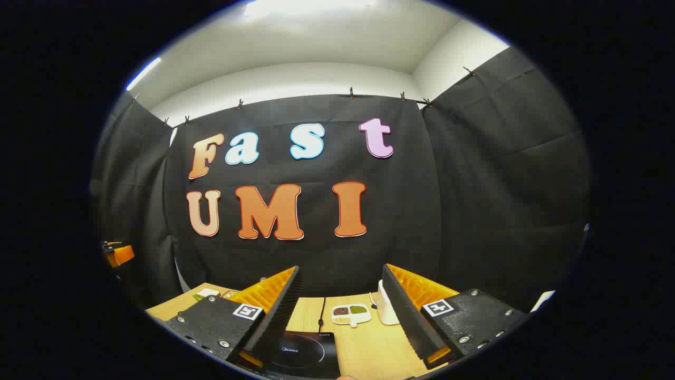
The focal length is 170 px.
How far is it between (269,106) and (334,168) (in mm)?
648

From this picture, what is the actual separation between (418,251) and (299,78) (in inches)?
69.85

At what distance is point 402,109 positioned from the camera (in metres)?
0.981

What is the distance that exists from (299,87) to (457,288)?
1.948 meters

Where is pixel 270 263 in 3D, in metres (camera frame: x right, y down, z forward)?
(-0.363, 0.419, 0.775)

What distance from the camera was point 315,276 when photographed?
2.568 ft

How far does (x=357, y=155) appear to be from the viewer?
34.71 inches

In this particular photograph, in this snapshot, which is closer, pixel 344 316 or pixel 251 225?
pixel 344 316

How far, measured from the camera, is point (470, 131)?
2.126 feet

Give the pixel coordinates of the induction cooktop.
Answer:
[303, 353]

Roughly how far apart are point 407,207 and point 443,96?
2.940 feet

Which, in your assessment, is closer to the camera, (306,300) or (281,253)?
(306,300)

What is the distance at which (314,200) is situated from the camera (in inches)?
32.72

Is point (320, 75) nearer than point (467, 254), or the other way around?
point (467, 254)

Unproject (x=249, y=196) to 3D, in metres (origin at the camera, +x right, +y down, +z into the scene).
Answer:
(-0.469, 0.011, 0.799)

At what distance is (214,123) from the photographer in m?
0.826

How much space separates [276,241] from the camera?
791mm

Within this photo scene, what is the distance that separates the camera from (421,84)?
1.302m
